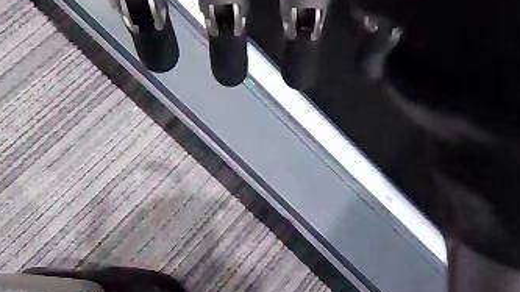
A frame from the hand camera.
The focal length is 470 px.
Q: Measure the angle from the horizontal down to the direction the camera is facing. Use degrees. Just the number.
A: 71
